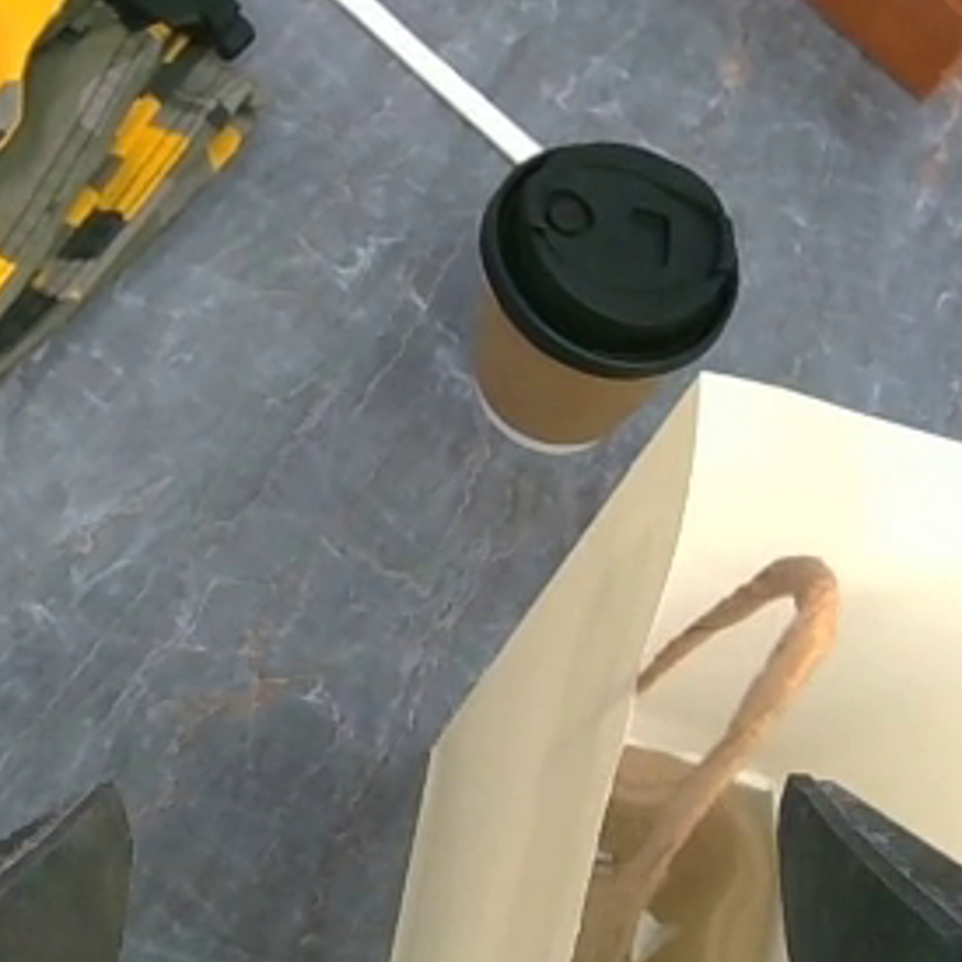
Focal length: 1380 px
teleop here, will the cup fit between the pads at 19 cm open?
Answer:
Yes
